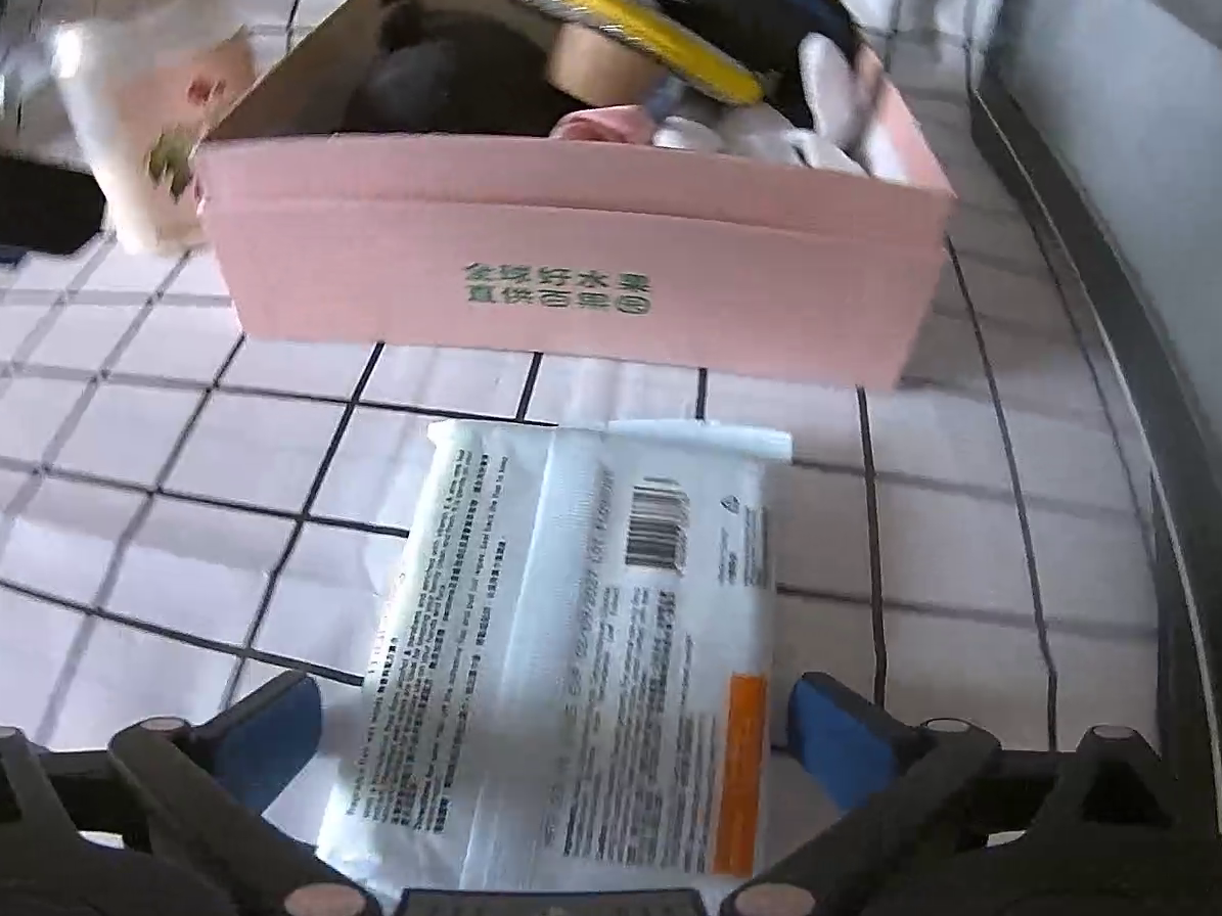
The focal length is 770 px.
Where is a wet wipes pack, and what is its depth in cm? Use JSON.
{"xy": [582, 629], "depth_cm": 16.4}
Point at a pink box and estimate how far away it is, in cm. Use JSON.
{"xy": [572, 291], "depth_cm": 20.7}
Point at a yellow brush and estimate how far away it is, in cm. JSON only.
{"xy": [623, 20], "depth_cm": 20.5}
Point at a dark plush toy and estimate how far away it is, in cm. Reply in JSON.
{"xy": [459, 77], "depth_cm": 20.8}
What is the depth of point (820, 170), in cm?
16.5
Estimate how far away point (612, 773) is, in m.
0.145
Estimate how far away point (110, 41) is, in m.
0.186
